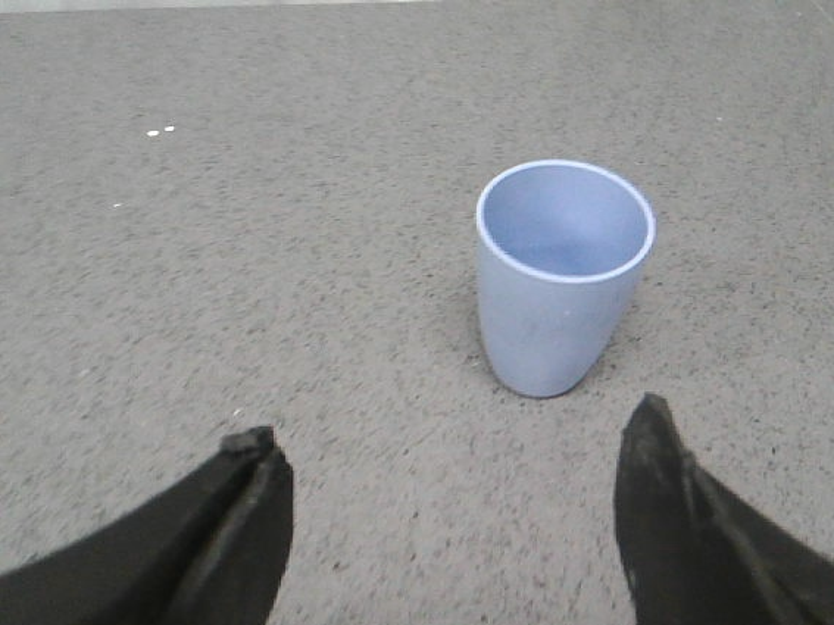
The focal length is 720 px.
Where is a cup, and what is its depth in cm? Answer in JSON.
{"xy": [565, 228], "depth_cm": 36.6}
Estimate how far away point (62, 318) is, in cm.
40.8
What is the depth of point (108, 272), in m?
0.431
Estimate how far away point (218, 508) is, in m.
0.089
